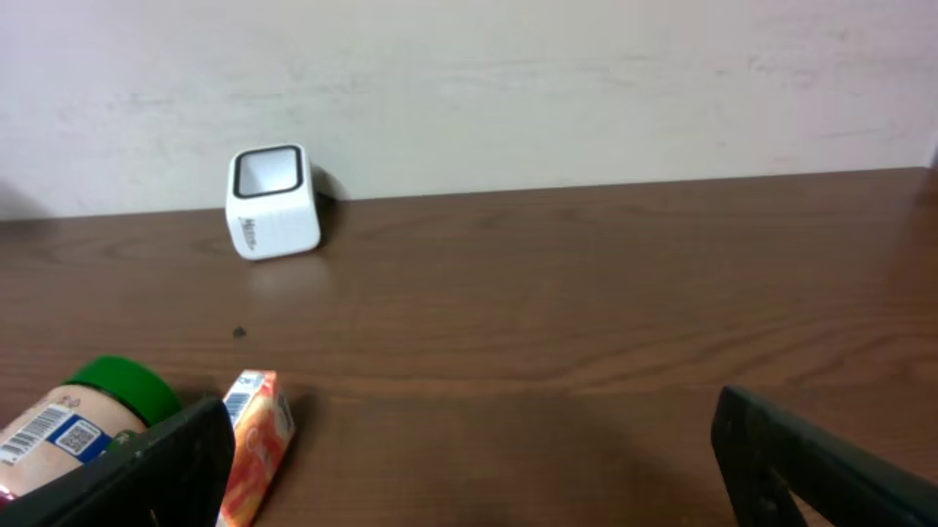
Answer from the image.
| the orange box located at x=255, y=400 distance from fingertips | 20.2 centimeters |
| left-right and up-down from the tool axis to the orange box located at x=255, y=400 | 11.4 centimeters left, 10.4 centimeters down |
